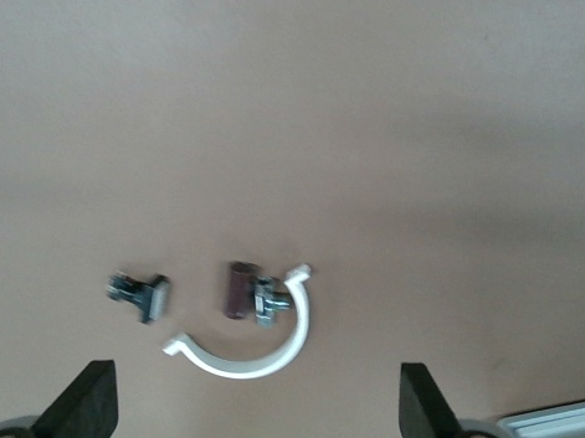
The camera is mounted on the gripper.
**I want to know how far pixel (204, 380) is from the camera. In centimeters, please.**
Roughly 61.0 centimeters.

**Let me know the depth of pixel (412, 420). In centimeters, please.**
Roughly 13.8 centimeters.

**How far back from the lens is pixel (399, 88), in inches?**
Roughly 19.5 inches.

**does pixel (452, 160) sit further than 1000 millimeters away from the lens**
No.

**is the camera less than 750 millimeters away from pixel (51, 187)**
Yes.

